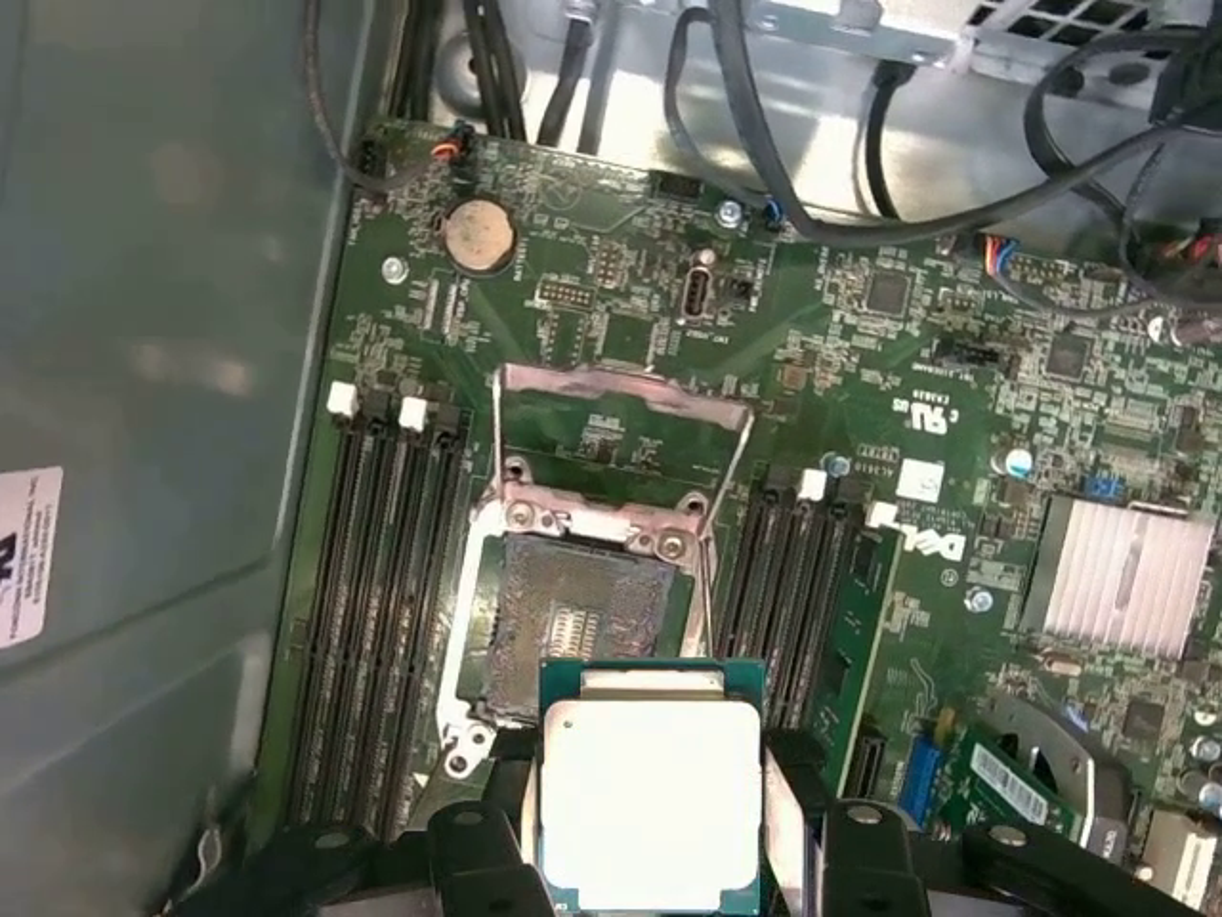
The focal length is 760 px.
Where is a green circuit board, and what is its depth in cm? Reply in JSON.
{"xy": [888, 362], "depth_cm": 23.0}
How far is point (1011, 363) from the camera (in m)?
0.228
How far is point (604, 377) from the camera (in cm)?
22.3
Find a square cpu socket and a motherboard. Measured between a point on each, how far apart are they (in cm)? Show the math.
Square cpu socket: at (575, 600), depth ≈ 23.2 cm
Motherboard: at (631, 421), depth ≈ 23.1 cm
Gap in the image plane ≈ 5.7 cm
Depth gap = 23.2 - 23.1 = 0.1 cm
Distance = sqrt(gap in the image plane^2 + depth gap^2) = sqrt(5.7^2 + 0.1^2) = 5.7 cm
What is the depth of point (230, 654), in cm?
21.2
